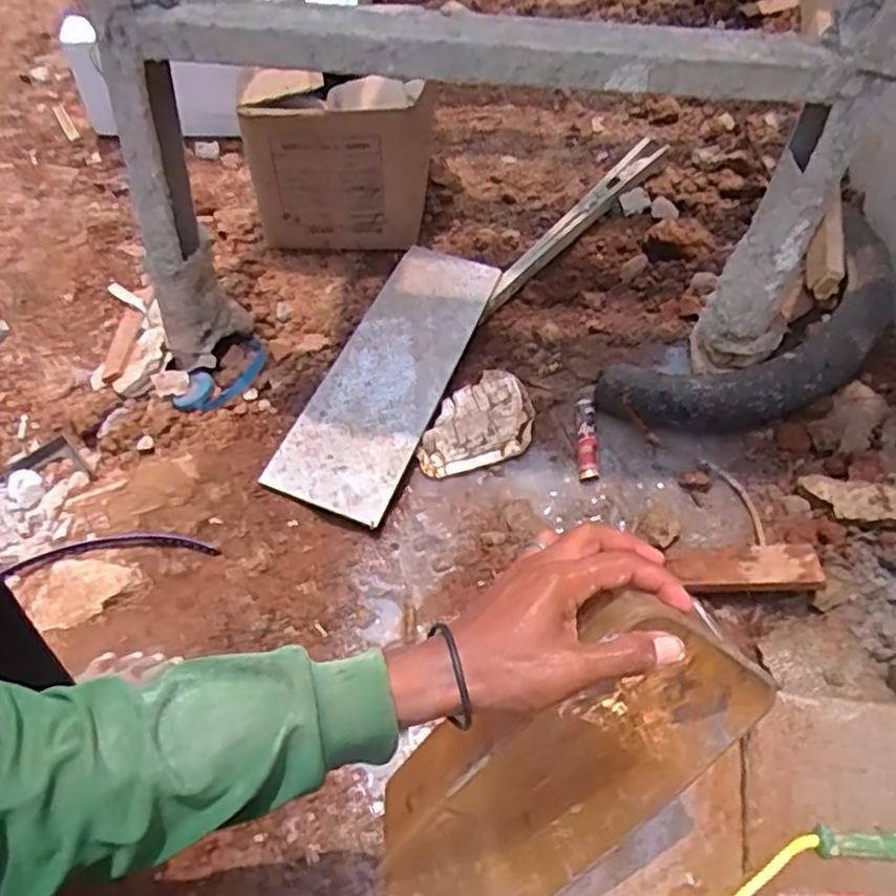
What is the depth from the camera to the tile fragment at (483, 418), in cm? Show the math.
Edges: (416, 455), (535, 413)
Physical size across the line of sight ≈ 15.4 cm
Size in pixels = √((535 − 416)² + (455 − 413)²) = 126 px
Focal length ≈ 720 px
Distance = focal length × physical size ÷ size in pixels = 720 × 15.4 ÷ 126 = 88.0 cm
